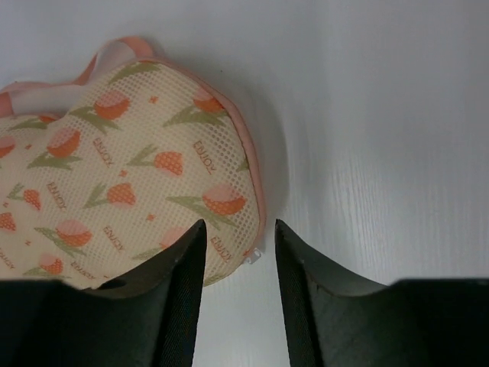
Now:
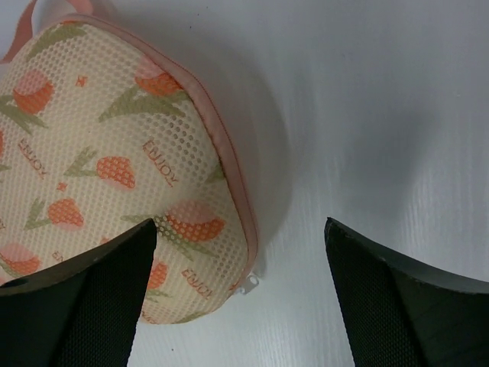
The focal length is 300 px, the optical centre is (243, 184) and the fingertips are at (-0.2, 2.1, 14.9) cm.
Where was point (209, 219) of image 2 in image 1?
[235, 198]
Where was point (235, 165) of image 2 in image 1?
[255, 161]
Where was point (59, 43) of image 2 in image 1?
[138, 74]
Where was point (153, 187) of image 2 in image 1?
[195, 174]
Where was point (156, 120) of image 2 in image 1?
[205, 128]
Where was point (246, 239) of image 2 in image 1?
[259, 213]
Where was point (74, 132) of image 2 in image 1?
[141, 134]
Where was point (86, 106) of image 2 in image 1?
[154, 116]
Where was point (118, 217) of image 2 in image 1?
[164, 198]
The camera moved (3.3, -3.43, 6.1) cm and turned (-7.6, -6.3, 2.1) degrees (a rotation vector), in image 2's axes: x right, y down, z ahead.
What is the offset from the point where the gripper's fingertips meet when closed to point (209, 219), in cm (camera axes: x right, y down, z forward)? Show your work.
Match in image 1: (235, 198)
Lens distortion: small
With the camera's turn undone = (235, 198) rotated by (7.6, 6.3, -2.1) degrees = (268, 158)
Shift in y = 158 - 219 = -61 px
Pixels from centre = 158 - 184 = -26 px
Depth = (focal length * move down - pixels from centre * move ahead) / shift = (300 * (-3.43) - (-26) * 6.1) / (-61) = (-1029 - (-158.6)) / (-61) = -870.4 / (-61) = 14.3 cm
Right of the camera = (x - centre x) * depth / focal length = (209 - 243) * 14.3 / 300 = -1.6 cm
Down from the camera = (y - centre y) * depth / focal length = (219 - 184) * 14.3 / 300 = 1.7 cm
From the fingertips = (right, down, depth) - fingertips = (-1.6, 1.7, 14.3) - (-0.2, 2.1, 14.9) = (-1.4, -0.4, -0.6) cm
Would the fingertips close on that exact spot? yes
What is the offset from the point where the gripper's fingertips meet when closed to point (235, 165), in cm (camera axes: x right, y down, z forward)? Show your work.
Match in image 1: (255, 161)
Lens distortion: small
With the camera's turn undone = (255, 161) rotated by (7.6, 6.3, -2.1) degrees = (287, 119)
Shift in x = 287 - 235 = 52 px
Pixels from centre = 287 - 243 = 44 px
Depth = (focal length * move right - pixels from centre * move ahead) / shift = (300 * 3.3 - 44 * 6.1) / 52 = (990 - 268.4) / 52 = 721.6 / 52 = 13.9 cm
Right of the camera = (x - centre x) * depth / focal length = (235 - 243) * 13.9 / 300 = -0.4 cm
Down from the camera = (y - centre y) * depth / focal length = (165 - 184) * 13.9 / 300 = -0.9 cm
From the fingertips = (right, down, depth) - fingertips = (-0.4, -0.9, 13.9) - (-0.2, 2.1, 14.9) = (-0.2, -3.0, -1.0) cm
Would the fingertips close on that exact spot? no
